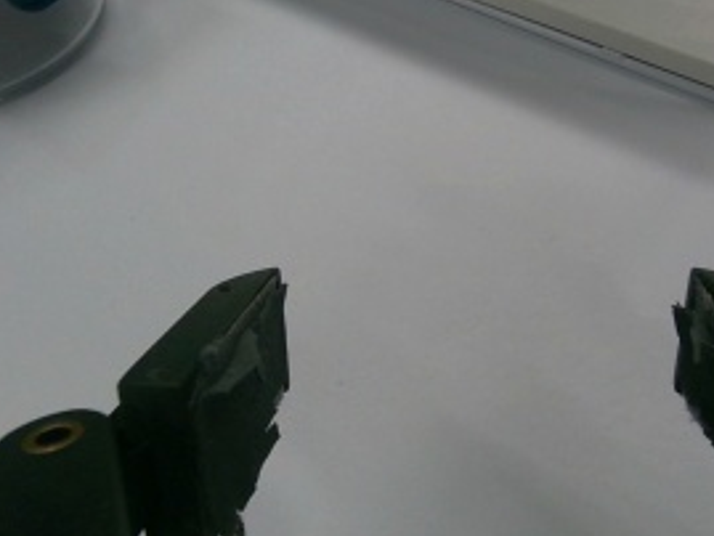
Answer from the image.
What's the depth to the spot at column 423, row 508? Measure in cm. Answer: 15.1
What's the depth to the spot at column 383, row 279? Measure in cm. Answer: 19.4
What's the depth to the spot at column 120, row 83? Measure in cm. Answer: 27.4
What's the depth to the spot at column 569, row 295? Measure in cm. Answer: 17.8
What's the depth to the spot at column 452, row 510? Measure in cm. Answer: 14.9
What's the depth to the spot at column 372, row 271? Measure in cm. Answer: 19.6
Report the depth value at the spot at column 306, row 335. Measure in cm. Answer: 18.6
Q: distance between the spot at column 383, row 279 and the spot at column 423, row 508? Measure in cm. Answer: 7.4
